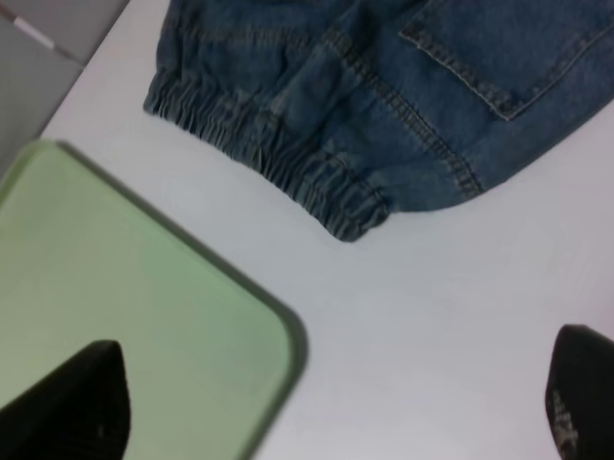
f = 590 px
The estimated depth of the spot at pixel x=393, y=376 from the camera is 12.2 inches.
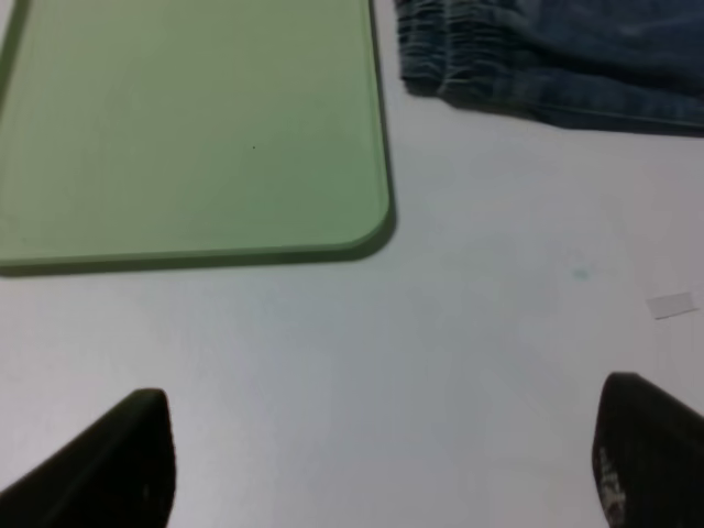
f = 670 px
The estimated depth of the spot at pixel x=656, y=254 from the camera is 13.8 inches.
